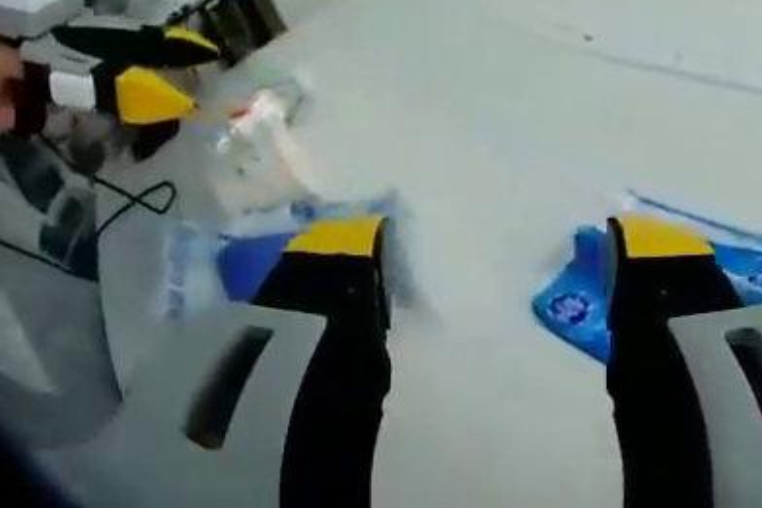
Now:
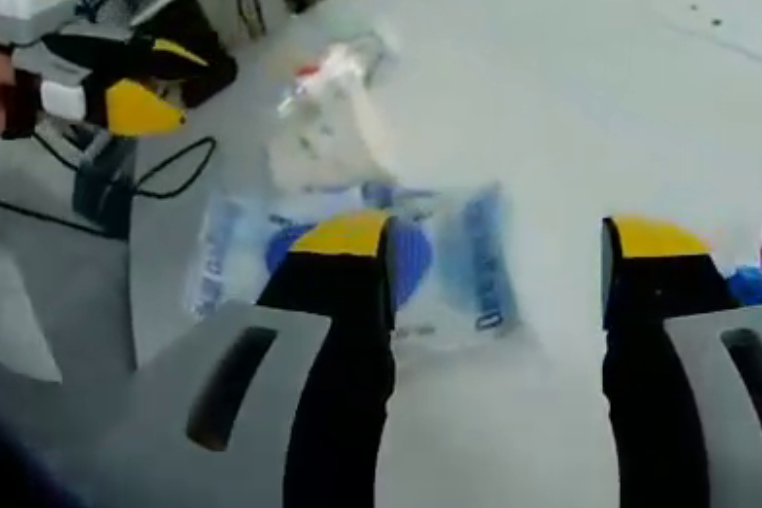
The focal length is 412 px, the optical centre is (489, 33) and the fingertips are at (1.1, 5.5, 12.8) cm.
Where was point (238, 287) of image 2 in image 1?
[197, 296]
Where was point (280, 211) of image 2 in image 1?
[227, 230]
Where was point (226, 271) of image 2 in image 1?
[187, 283]
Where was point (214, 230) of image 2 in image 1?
[173, 250]
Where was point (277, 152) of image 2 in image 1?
[219, 182]
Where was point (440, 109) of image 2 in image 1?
[352, 139]
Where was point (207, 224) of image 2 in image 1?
[167, 245]
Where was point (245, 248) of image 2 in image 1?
[201, 263]
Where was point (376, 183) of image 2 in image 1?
[301, 201]
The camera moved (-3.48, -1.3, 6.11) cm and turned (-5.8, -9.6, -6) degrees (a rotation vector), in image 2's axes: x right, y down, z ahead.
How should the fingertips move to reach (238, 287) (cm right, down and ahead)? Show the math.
In image 1: (197, 296)
Lens distortion: too large to triangulate
Depth ≈ 18.6 cm
Right of the camera ≈ -15.8 cm
Down from the camera ≈ 16.0 cm
From the fingertips = (right, down, depth) − fingertips = (-15.8, 16.0, 18.6) − (1.1, 5.5, 12.8) = (-16.9, 10.5, 5.8) cm
Between the fingers? no
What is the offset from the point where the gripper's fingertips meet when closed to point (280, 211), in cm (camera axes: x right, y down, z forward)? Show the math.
In image 1: (227, 230)
Lens distortion: too large to triangulate
Depth ≈ 24.3 cm
Right of the camera ≈ -14.7 cm
Down from the camera ≈ 12.5 cm
From the fingertips = (right, down, depth) − fingertips = (-14.7, 12.5, 24.3) − (1.1, 5.5, 12.8) = (-15.8, 7.0, 11.5) cm
Between the fingers? no
